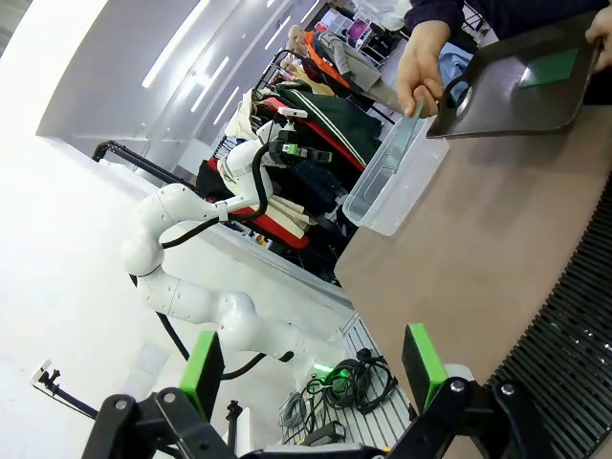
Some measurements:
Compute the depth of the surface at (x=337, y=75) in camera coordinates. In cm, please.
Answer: Approx. 309.8 cm.
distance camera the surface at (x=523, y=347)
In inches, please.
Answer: Approx. 13.8 in.
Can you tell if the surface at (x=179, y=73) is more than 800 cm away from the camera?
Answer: No.
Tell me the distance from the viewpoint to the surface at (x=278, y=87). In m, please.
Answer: Approx. 1.904 m.
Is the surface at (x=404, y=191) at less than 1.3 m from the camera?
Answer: Yes.
